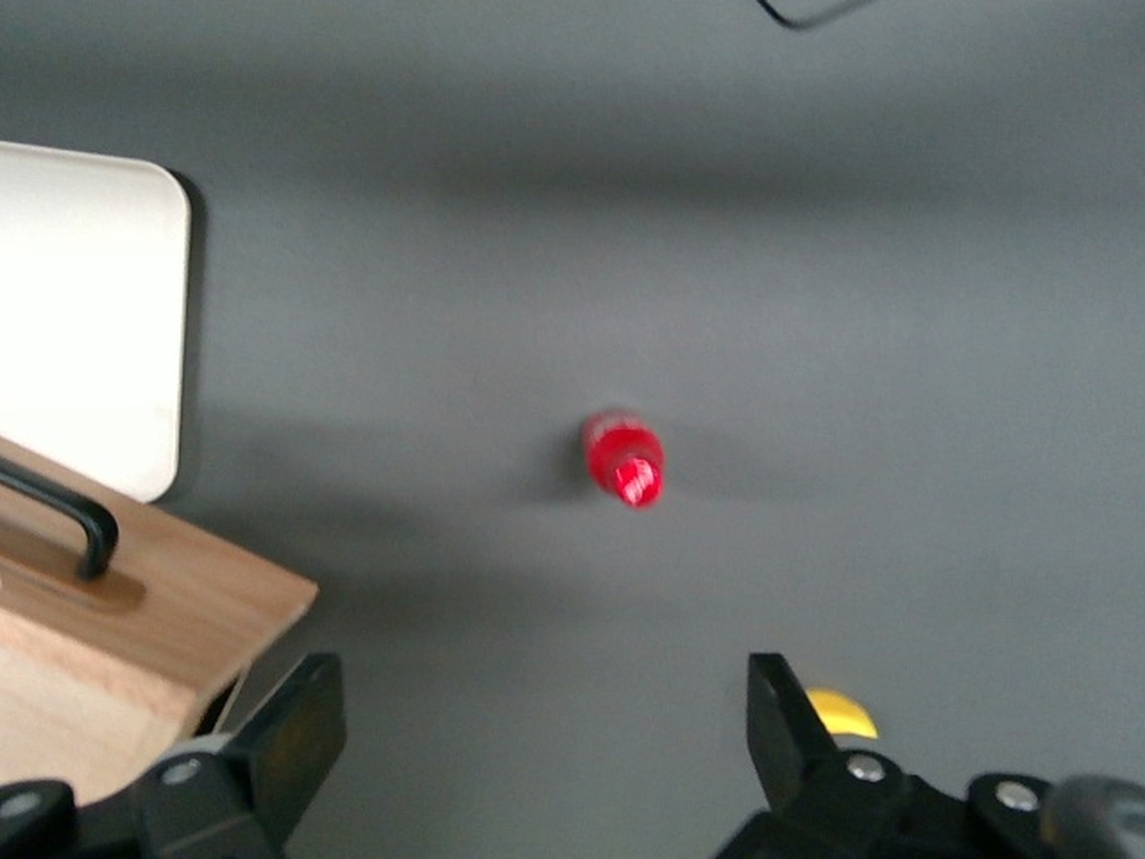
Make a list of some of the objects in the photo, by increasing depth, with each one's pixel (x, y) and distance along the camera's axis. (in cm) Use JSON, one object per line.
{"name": "wooden box", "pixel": [99, 677], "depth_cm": 27.4}
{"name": "red bottle", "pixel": [625, 457], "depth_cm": 41.4}
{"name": "white tray", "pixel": [93, 249], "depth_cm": 53.8}

